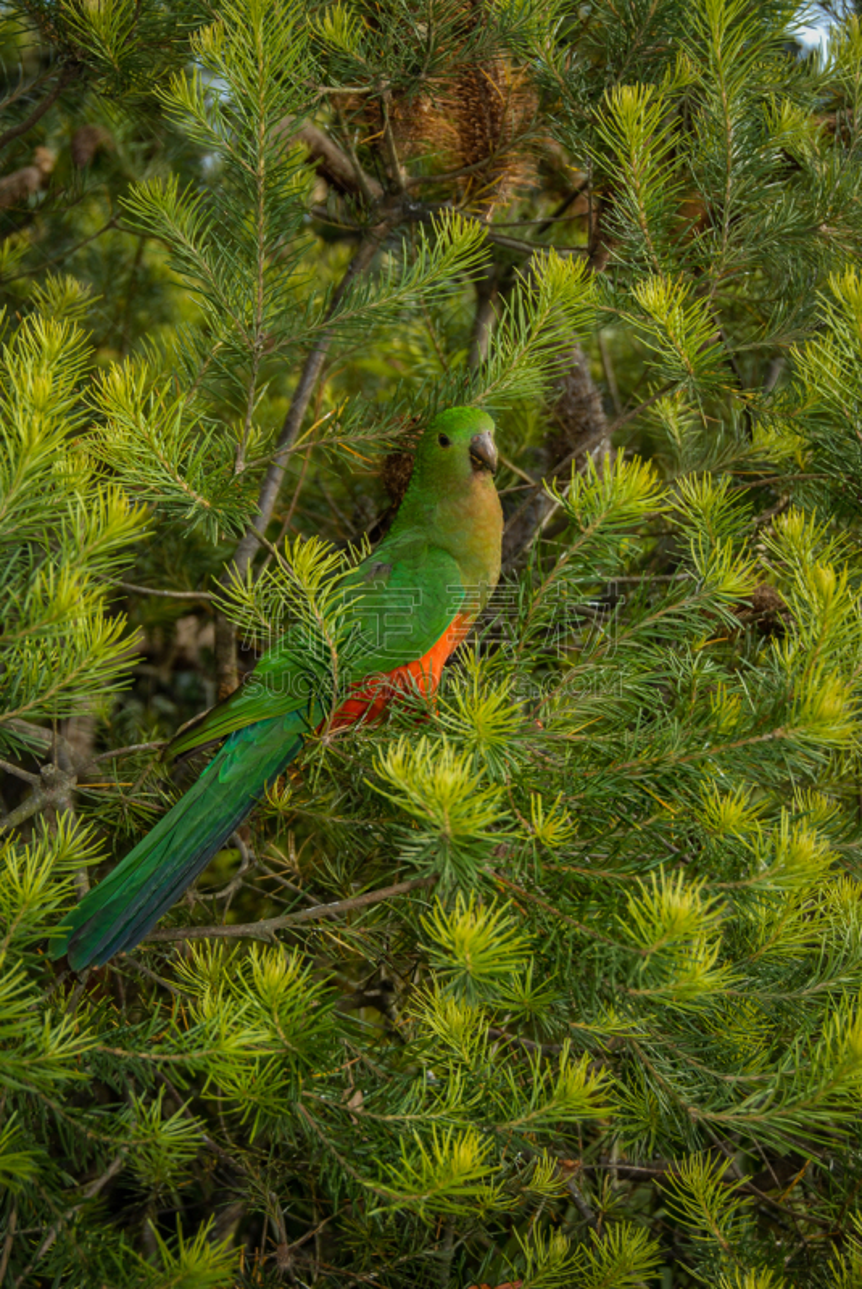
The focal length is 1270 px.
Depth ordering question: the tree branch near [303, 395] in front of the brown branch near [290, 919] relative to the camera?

no

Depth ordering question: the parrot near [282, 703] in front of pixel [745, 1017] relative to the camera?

no

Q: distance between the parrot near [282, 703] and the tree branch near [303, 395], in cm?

21.0 centimetres

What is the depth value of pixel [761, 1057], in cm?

56.4 centimetres

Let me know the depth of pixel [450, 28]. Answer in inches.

27.3 inches

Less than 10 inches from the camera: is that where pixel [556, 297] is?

no

